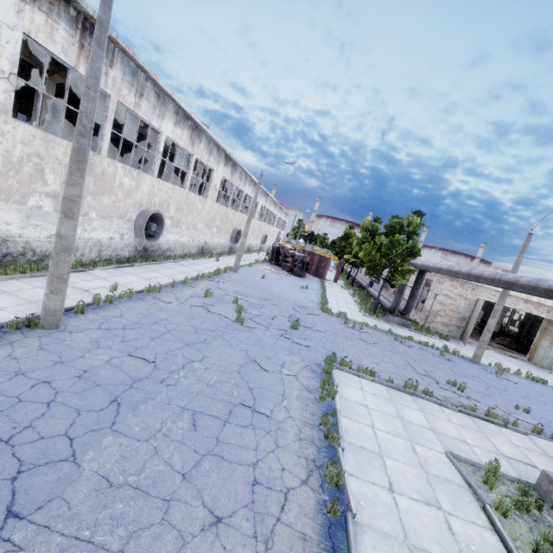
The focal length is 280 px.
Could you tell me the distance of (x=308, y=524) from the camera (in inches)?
175

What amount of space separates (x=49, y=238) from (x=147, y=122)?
8.08 meters

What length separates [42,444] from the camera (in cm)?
445

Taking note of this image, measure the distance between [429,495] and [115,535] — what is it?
19.2ft

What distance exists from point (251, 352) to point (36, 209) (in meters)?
10.00

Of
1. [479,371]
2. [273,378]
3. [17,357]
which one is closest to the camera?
[17,357]

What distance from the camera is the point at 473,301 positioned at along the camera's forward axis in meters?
23.5

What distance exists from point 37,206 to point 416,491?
15.0 m

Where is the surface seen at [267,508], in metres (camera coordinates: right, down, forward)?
(-0.15, 3.78, 4.51)

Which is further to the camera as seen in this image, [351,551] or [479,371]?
[479,371]

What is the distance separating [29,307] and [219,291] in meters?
9.07

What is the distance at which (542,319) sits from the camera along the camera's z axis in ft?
88.8

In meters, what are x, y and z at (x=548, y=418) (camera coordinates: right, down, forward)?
(11.84, 6.19, 12.05)

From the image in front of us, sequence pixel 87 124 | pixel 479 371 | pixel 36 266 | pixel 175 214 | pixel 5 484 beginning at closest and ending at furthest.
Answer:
1. pixel 5 484
2. pixel 87 124
3. pixel 36 266
4. pixel 479 371
5. pixel 175 214

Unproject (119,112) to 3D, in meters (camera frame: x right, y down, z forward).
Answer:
(-9.36, -9.77, 16.50)

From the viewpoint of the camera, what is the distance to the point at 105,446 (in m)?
4.74

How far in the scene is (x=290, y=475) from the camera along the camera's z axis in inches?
207

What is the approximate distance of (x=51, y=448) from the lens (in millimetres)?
4441

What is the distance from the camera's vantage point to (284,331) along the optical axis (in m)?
13.1

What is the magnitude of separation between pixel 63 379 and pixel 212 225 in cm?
2291

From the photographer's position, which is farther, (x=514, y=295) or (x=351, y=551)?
(x=514, y=295)

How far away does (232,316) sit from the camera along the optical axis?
12.8m

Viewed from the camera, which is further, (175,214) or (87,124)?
(175,214)
